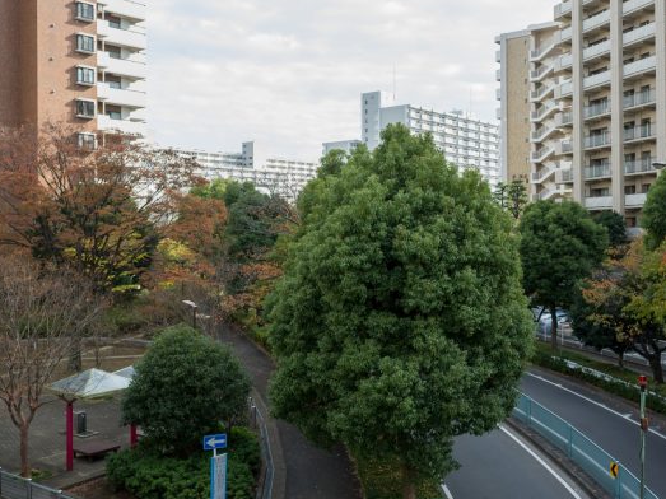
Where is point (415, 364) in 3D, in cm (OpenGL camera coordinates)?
(160, -221, -1356)

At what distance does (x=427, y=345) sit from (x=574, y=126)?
44940 mm

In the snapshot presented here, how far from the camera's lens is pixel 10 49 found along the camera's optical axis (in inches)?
2010

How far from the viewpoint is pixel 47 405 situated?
90.5 ft

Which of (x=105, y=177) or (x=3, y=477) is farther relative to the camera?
(x=105, y=177)

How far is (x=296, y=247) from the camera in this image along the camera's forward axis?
17.1 metres

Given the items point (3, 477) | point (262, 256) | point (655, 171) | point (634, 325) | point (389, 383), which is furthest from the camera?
point (655, 171)

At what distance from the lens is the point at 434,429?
14255 millimetres

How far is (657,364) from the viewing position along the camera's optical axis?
2973cm

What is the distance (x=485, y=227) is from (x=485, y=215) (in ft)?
0.83

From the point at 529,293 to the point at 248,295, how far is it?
1588 centimetres

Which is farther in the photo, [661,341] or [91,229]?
[661,341]

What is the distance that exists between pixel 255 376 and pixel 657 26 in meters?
34.7

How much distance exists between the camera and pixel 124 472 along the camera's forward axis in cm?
1820

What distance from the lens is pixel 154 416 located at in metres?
17.8

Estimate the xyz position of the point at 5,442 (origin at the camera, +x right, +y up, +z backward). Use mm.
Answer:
(-10297, -6081, -23179)

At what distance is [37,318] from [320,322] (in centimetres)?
1149

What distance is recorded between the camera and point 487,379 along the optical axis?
14938mm

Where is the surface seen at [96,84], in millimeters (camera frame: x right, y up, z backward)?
(-16929, 11841, -51581)

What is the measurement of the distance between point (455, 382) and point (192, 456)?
308 inches

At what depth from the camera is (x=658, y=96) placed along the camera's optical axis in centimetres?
4534

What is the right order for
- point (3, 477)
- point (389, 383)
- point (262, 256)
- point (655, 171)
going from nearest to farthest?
1. point (389, 383)
2. point (3, 477)
3. point (262, 256)
4. point (655, 171)
